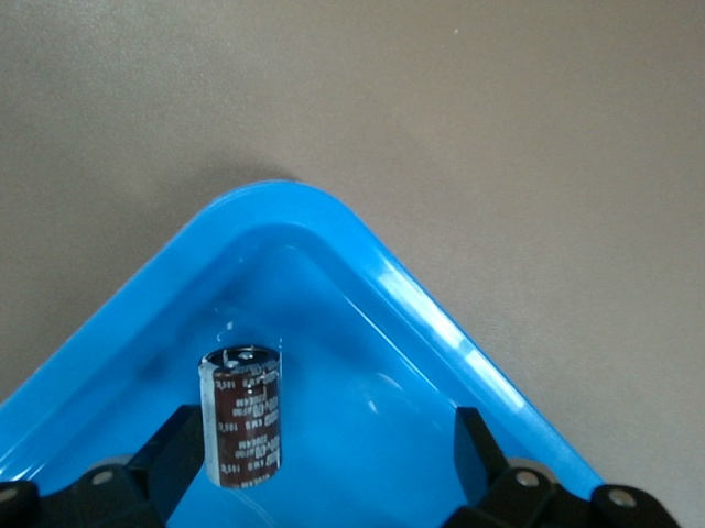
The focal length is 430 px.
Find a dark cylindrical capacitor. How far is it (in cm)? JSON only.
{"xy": [240, 376], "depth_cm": 15.0}
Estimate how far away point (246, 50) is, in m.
0.16
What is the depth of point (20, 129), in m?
0.16
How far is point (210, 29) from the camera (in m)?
0.16
